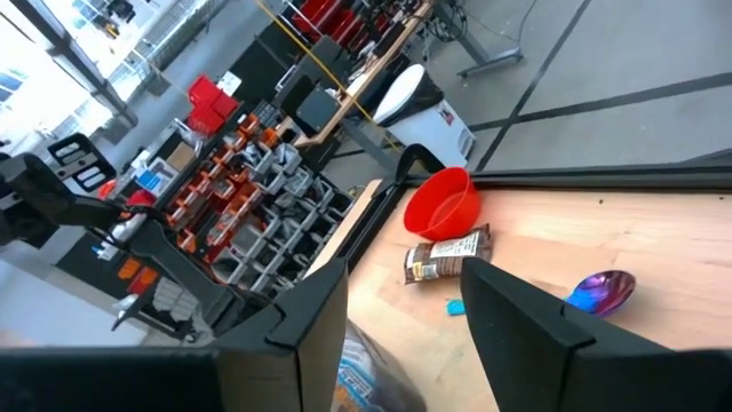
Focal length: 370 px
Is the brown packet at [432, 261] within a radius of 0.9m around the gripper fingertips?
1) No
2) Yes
2)
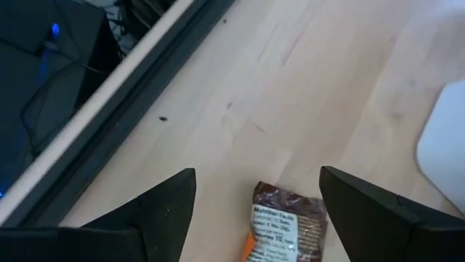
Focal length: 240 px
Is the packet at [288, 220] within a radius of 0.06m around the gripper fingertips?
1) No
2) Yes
1)
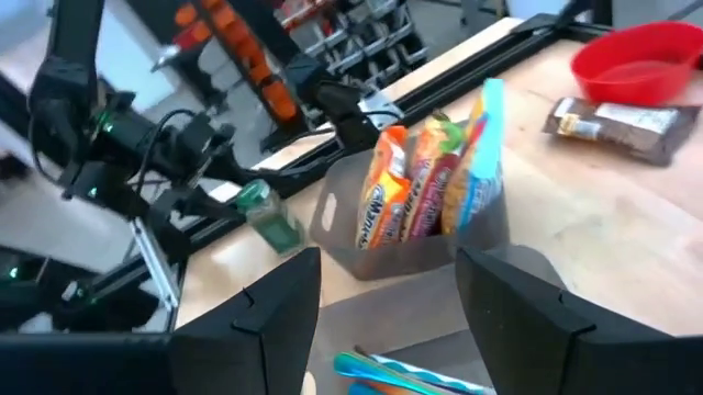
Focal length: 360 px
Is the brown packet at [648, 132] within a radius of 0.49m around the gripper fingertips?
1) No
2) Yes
2)
